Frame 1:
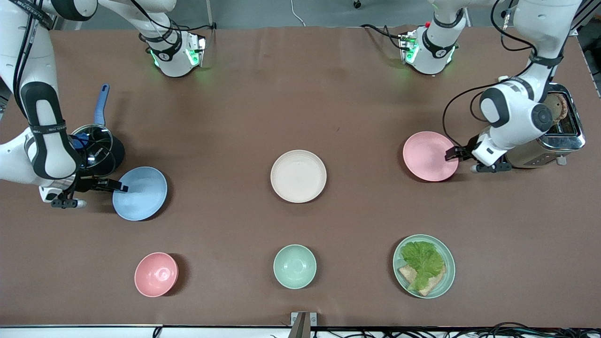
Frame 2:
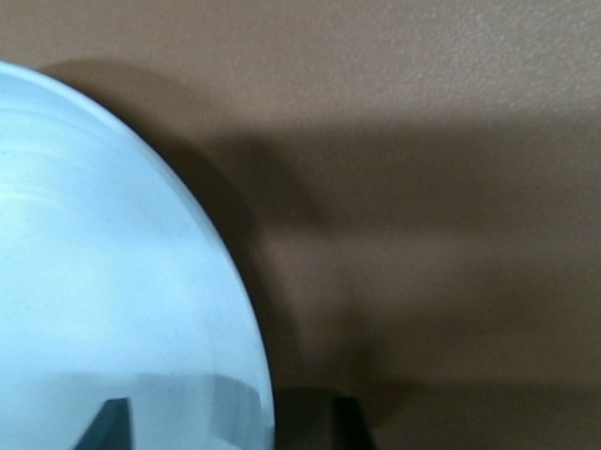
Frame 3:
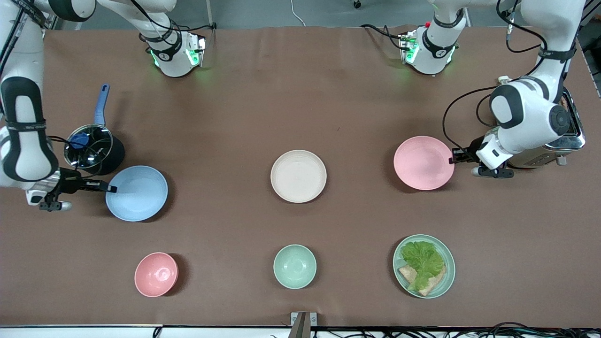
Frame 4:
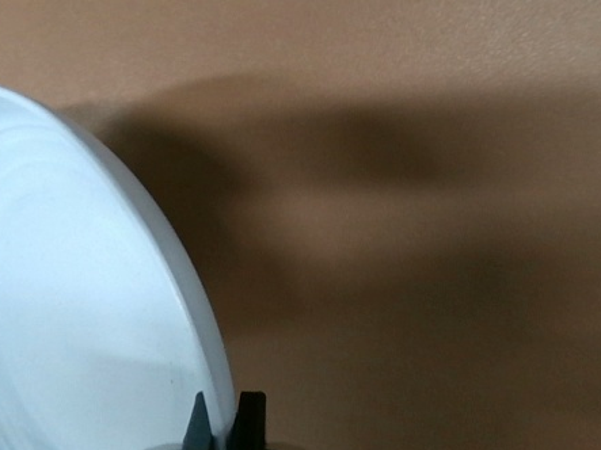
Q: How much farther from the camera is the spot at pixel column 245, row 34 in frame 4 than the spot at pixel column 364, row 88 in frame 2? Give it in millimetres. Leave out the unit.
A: 55
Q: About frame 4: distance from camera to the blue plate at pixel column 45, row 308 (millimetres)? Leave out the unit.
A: 209
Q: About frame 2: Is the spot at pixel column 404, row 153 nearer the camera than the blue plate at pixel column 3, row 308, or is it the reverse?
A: spot at pixel column 404, row 153
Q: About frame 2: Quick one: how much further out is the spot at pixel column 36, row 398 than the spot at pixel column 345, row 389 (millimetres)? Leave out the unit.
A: 31
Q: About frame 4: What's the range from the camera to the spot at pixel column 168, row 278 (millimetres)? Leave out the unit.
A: 131
